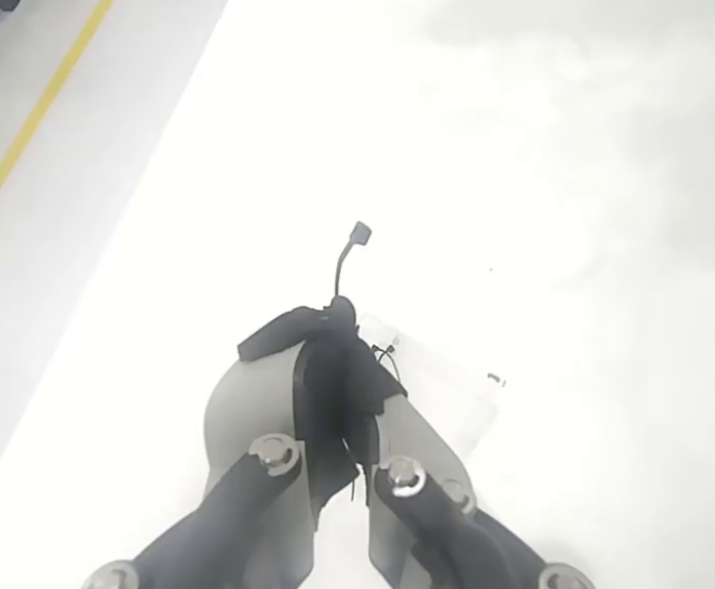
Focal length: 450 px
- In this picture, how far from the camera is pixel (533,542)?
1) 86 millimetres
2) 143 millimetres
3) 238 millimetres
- 3
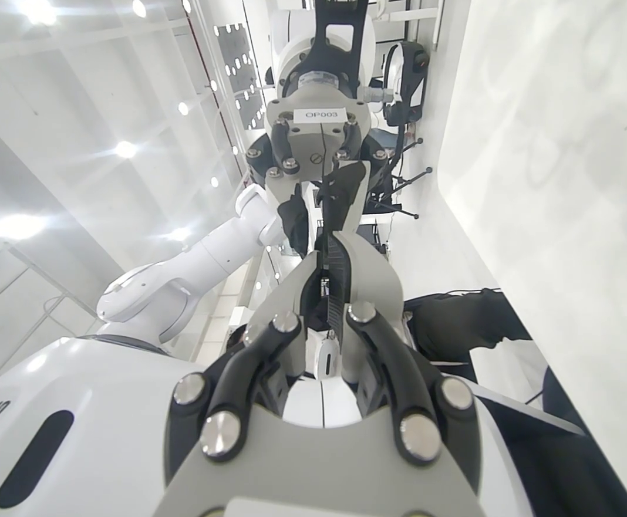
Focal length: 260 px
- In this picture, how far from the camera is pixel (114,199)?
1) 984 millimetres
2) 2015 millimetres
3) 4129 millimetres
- 3
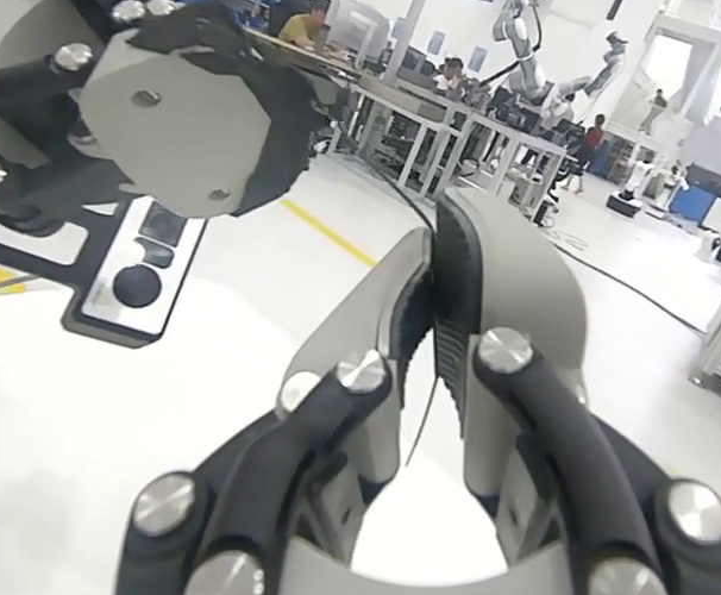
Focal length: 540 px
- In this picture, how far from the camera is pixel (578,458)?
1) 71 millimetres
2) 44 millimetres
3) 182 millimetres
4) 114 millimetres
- 1
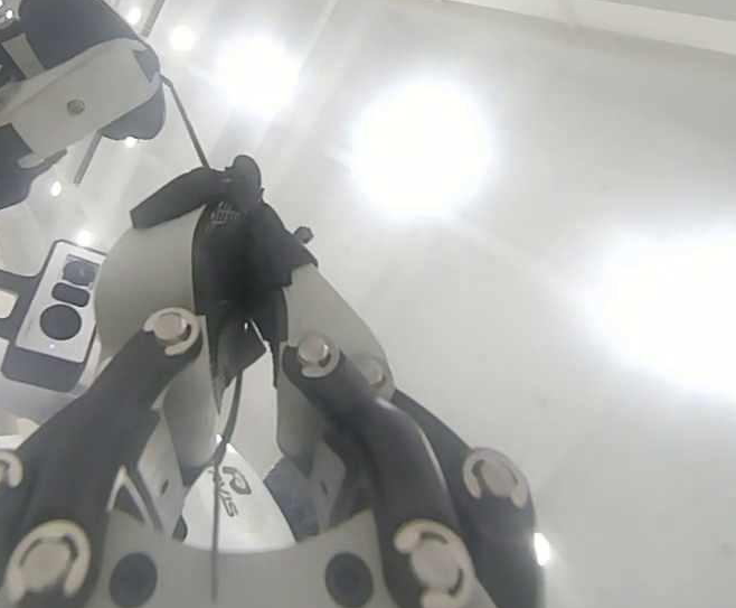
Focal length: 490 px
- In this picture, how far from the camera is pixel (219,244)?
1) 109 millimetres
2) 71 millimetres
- 1
